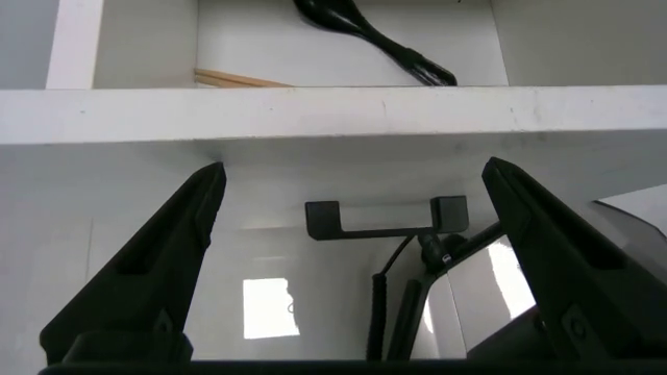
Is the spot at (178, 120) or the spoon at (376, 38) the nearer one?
spot at (178, 120)
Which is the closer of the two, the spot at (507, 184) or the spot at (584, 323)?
spot at (584, 323)
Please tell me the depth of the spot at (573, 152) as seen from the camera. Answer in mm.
146
